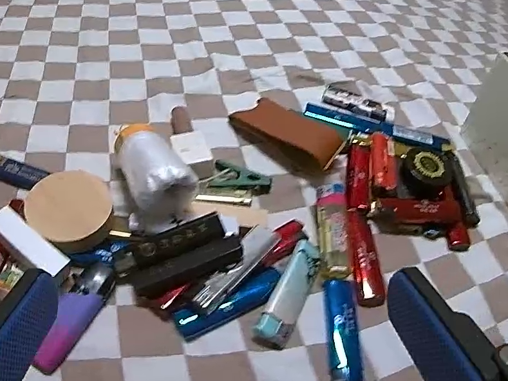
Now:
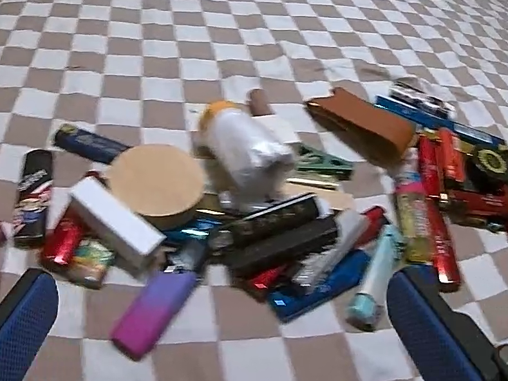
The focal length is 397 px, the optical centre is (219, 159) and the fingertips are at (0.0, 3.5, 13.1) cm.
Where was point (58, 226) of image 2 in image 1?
out of view
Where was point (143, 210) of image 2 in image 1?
[51, 236]
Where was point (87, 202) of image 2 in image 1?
[2, 230]
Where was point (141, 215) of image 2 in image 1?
[50, 240]
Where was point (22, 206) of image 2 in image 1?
out of view
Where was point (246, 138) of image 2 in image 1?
[147, 161]
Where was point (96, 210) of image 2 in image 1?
[9, 238]
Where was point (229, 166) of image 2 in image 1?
[132, 189]
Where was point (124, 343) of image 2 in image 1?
[36, 358]
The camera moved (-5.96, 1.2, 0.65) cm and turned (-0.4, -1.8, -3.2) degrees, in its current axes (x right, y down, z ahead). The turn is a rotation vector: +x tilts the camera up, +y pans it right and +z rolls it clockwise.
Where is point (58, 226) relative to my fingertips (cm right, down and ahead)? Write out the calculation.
In image 1: out of view, so can't triangulate
Depth by eye ≈ 24.2 cm
Right of the camera ≈ -10.5 cm
Down from the camera ≈ 4.4 cm
Offset = (right, down, depth) - fingertips = (-10.5, 4.4, 24.2) - (0.0, 3.5, 13.1) = (-10.5, 0.9, 11.1) cm
Is that point where the fingertips would close? no
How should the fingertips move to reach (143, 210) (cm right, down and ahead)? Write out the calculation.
In image 1: (51, 236)
Lens distortion: too large to triangulate
Depth by eye ≈ 24.6 cm
Right of the camera = (x - centre x) · depth / focal length = (143 - 219) · 24.6 / 397 = -4.7 cm
Down from the camera = (y - centre y) · depth / focal length = (210 - 159) · 24.6 / 397 = 3.2 cm
Offset = (right, down, depth) - fingertips = (-4.7, 3.2, 24.6) - (0.0, 3.5, 13.1) = (-4.7, -0.3, 11.5) cm
Is that point where the fingertips would close? no
